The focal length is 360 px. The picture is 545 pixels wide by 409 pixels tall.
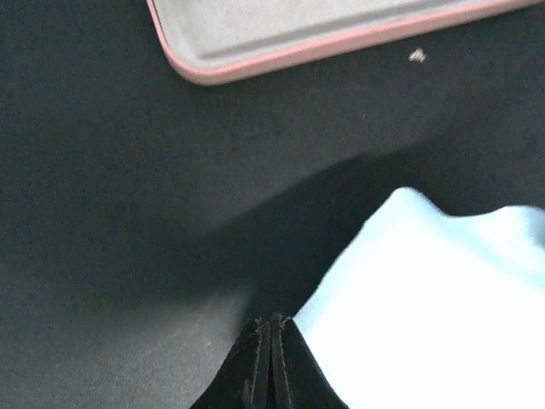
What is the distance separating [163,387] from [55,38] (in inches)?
5.14

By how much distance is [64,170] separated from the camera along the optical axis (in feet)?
0.411

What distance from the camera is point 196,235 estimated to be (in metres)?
0.133

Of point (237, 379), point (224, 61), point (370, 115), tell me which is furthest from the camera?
point (370, 115)

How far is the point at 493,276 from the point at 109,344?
15.2 cm

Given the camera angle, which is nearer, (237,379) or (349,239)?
(237,379)

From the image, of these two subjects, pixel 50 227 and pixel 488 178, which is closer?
pixel 50 227

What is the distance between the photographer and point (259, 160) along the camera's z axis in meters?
0.136

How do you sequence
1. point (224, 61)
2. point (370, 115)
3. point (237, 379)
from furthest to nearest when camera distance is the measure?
1. point (370, 115)
2. point (224, 61)
3. point (237, 379)

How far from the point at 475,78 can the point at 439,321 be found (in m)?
0.101

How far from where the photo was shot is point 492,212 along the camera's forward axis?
142mm

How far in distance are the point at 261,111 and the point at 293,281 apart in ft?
0.215

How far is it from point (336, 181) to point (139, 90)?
0.080m

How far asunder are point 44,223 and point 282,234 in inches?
3.34

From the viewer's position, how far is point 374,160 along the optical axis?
0.470ft

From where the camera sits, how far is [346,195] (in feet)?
0.466

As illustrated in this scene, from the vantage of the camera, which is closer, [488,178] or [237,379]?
[237,379]

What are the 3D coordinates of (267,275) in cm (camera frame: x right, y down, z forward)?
(-0.2, 2.7, 13.8)

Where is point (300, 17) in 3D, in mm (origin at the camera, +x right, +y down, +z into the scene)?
(10, -69, 134)

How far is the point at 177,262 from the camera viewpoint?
0.133 m

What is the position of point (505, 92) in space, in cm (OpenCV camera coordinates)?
(9.7, -4.7, 15.1)

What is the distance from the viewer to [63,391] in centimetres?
12.8

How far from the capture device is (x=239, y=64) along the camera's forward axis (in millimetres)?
119
